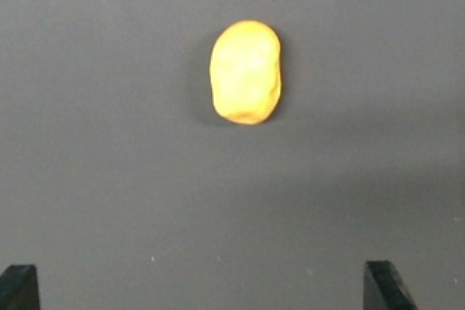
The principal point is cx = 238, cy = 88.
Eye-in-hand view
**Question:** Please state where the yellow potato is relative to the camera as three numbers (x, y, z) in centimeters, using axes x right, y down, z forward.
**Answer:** (0.6, -1.1, 48.9)

